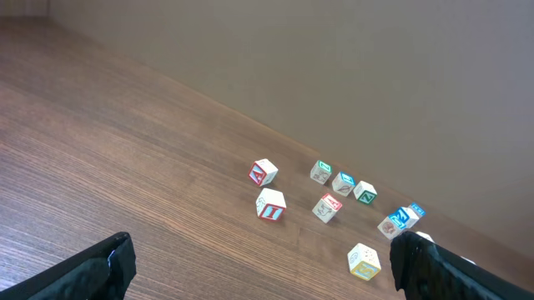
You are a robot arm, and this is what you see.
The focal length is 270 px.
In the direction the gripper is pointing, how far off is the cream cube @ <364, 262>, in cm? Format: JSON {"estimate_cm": 17.7}
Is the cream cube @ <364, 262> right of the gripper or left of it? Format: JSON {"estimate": "right"}
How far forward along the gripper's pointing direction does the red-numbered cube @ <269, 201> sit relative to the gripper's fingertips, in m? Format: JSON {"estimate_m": 0.219}
